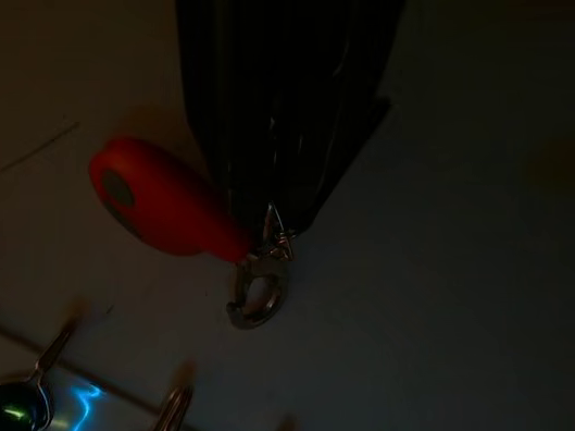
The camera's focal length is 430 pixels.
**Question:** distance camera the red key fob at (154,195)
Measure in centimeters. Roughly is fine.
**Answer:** 10 centimeters

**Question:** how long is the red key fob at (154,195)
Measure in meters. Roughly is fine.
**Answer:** 0.04 meters

